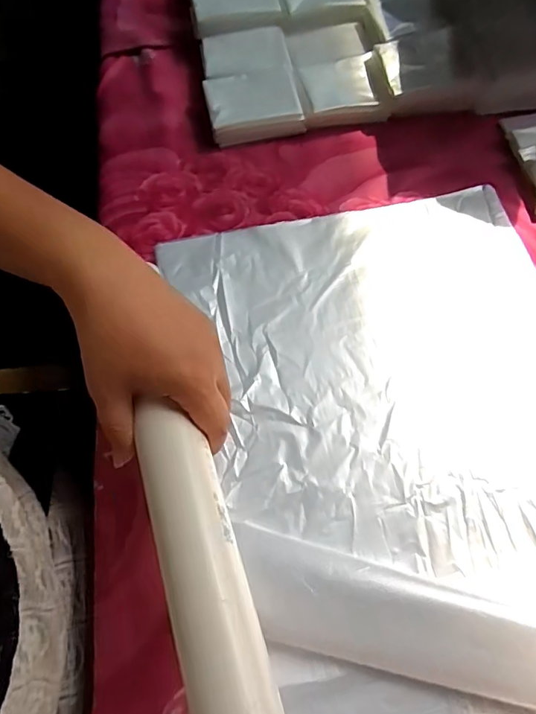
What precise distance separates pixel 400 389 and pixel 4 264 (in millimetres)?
272

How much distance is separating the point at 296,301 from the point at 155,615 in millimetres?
231

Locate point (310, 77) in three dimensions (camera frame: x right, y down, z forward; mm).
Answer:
(41, -266, 425)

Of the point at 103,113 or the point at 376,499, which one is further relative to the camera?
the point at 103,113

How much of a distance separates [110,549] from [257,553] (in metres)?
0.096

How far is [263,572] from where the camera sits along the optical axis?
11.51 inches

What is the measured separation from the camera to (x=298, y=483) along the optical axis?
32.2cm

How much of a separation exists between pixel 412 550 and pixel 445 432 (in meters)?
0.083

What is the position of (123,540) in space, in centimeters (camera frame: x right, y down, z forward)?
(-9.1, 11.5, 31.5)

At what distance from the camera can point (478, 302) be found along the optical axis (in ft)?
1.213

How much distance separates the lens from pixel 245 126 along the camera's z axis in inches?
16.67

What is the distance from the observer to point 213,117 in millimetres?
420

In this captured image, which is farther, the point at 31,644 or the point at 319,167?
the point at 319,167

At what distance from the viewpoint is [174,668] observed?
287mm

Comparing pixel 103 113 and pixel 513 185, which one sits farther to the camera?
pixel 103 113

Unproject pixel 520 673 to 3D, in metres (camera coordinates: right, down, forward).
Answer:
(0.136, 0.169, 0.259)

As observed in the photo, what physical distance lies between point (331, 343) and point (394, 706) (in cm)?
22.2

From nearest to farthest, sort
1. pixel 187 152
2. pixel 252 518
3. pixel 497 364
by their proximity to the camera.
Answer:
pixel 252 518 < pixel 497 364 < pixel 187 152

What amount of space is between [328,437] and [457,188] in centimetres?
25.7

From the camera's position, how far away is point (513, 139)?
41.6cm

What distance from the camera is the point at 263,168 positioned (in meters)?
0.427

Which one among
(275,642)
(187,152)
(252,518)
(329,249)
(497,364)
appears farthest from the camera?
(187,152)

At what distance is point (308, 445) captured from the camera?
332mm
